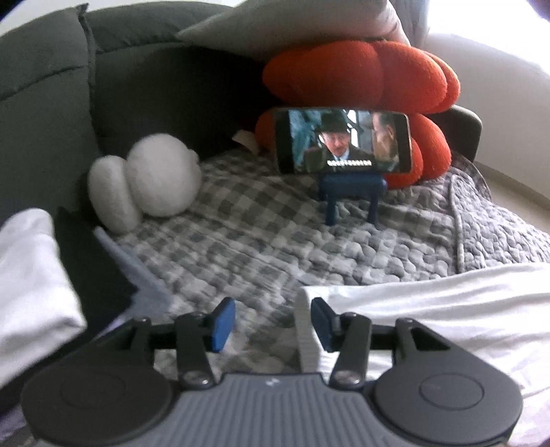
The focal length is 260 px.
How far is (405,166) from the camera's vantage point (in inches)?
10.59

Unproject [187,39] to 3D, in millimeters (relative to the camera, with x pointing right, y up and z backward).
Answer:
(-161, 389, -361)

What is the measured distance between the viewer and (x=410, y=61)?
0.826 ft

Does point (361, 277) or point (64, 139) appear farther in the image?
point (64, 139)

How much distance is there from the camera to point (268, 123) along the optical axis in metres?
0.43

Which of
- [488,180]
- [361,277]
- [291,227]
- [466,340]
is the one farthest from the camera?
[488,180]

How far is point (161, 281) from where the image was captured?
24.3 centimetres

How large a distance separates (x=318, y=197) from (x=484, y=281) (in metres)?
0.23

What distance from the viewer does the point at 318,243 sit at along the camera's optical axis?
0.27m

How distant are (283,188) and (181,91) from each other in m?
0.28

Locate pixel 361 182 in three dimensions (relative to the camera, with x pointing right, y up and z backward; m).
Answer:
(0.098, 0.063, -0.262)

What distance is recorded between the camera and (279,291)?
0.22m

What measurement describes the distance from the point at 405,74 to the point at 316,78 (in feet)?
0.42

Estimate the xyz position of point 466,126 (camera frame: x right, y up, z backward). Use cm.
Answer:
(44.9, 26.4, -42.0)

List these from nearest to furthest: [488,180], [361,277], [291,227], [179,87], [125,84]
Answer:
1. [361,277]
2. [291,227]
3. [125,84]
4. [179,87]
5. [488,180]

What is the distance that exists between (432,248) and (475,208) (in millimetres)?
172

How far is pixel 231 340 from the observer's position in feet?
0.61

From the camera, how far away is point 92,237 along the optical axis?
7.87 inches

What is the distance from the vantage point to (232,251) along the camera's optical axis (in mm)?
268

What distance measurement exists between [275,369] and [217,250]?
14.6cm

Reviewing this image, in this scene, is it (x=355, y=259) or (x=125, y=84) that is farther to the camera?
(x=125, y=84)

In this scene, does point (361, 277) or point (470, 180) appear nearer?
point (361, 277)

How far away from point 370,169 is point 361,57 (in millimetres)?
169
